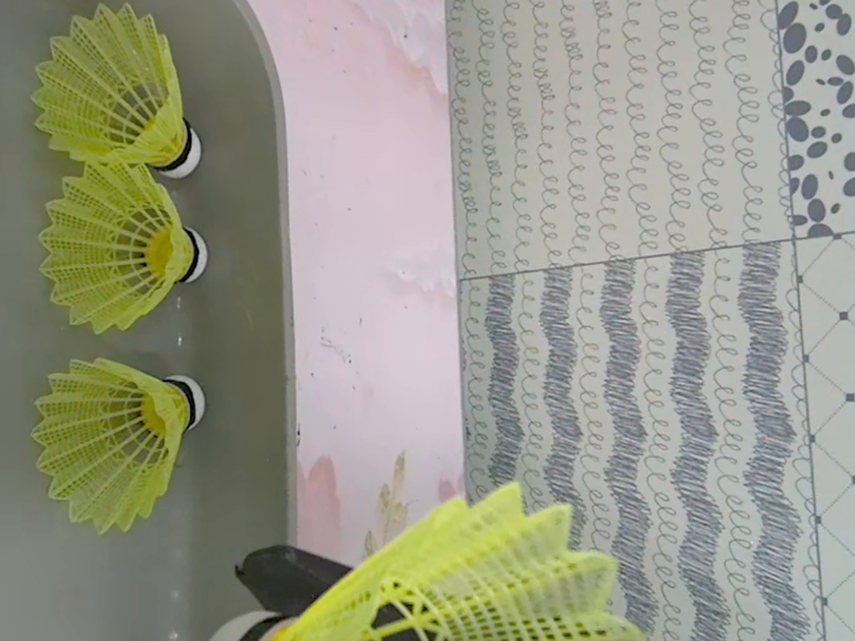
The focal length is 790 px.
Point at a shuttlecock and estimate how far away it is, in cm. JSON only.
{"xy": [112, 113], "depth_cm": 33.6}
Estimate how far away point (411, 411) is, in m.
0.60
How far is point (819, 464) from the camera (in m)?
0.61
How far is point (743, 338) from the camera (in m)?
0.64
